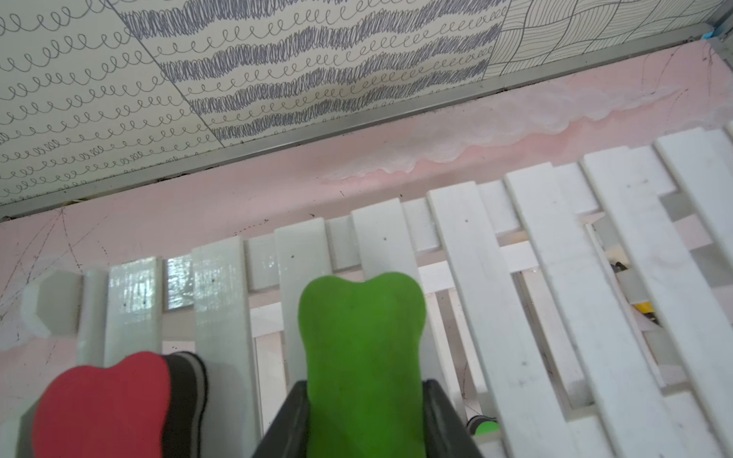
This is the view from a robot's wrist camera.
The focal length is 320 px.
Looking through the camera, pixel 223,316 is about 11 cm away.
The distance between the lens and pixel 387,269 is 12 cm.
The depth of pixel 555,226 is 12 cm.
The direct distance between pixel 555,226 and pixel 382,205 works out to 6 cm.
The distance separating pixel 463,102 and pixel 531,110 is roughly 10 cm.
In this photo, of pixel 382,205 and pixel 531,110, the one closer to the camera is pixel 382,205.
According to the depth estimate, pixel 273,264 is 12 cm from the camera.
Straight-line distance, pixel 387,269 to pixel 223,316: 6 cm.
